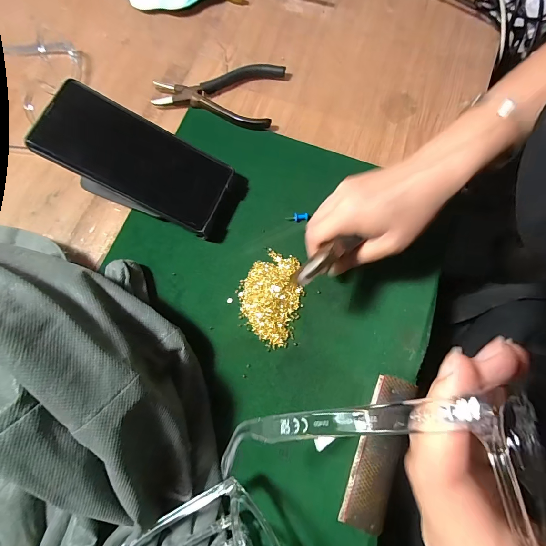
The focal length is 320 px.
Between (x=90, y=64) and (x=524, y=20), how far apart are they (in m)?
0.519

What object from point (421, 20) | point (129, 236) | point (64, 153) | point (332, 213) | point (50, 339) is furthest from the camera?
point (421, 20)

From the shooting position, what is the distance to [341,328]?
0.958 ft

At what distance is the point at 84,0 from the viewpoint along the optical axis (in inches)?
16.06

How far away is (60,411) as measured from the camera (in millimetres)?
177

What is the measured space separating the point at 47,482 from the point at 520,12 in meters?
0.631

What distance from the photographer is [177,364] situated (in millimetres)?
258

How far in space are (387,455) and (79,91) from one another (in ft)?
1.337

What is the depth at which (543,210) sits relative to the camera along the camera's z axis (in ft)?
0.759

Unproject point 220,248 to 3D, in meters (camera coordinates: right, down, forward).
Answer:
(-0.052, -0.024, 0.313)

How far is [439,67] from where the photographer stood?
36.4 cm

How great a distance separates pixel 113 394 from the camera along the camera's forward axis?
18.8cm

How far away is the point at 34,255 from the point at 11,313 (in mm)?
93

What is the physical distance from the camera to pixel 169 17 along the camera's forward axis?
1.285 feet

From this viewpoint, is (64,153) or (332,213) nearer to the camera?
(332,213)

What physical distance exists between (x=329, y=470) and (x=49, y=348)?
0.758 feet

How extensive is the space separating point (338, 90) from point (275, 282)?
23.5 cm

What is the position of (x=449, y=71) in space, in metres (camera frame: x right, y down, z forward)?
(0.203, -0.231, 0.362)

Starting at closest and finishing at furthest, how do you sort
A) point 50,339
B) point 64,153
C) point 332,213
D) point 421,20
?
point 50,339
point 332,213
point 64,153
point 421,20

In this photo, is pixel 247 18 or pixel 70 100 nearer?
pixel 70 100

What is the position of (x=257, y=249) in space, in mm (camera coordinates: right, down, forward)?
(-15, -23, 312)

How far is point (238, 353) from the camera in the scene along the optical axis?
0.287 metres

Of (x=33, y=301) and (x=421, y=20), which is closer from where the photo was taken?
(x=33, y=301)
